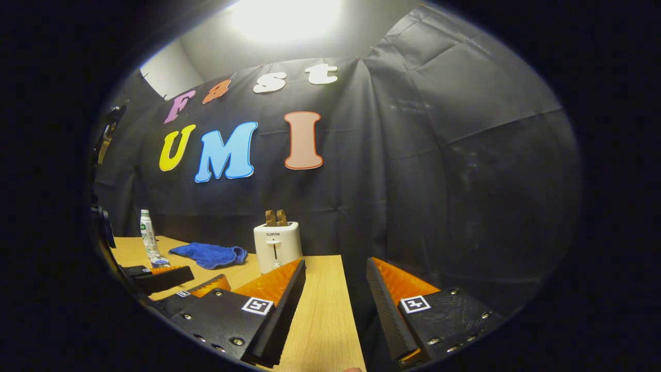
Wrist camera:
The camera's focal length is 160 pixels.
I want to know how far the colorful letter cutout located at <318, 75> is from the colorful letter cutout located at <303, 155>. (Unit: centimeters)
62.3 cm
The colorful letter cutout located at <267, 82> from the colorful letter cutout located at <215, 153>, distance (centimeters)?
58.0 cm
